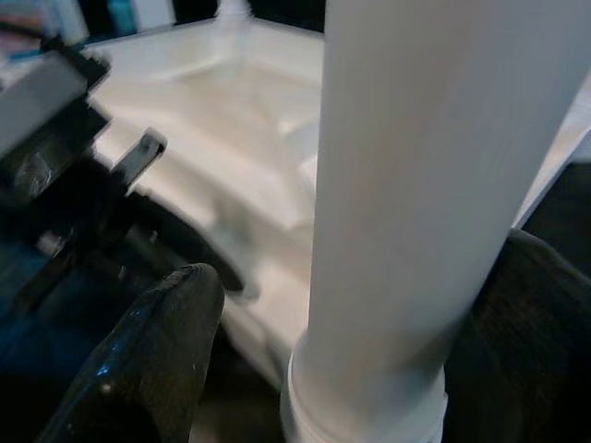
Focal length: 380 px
- Give the depth of pixel x=104, y=248 relative to the camera. Answer in centimeters.
- 15.6 cm.
- Does pixel x=162, y=364 appear deeper in the image than pixel x=263, y=173?
- No.
- Camera distance of pixel x=422, y=279, in centimeters?
- 6.2 cm.
- Work out how far pixel x=454, y=272 is from the camera's viewpoint. Answer in centimeters.
- 6.3 cm.
- What's the distance to pixel x=406, y=397 from the camera position, in centimeters?
- 8.1 cm.
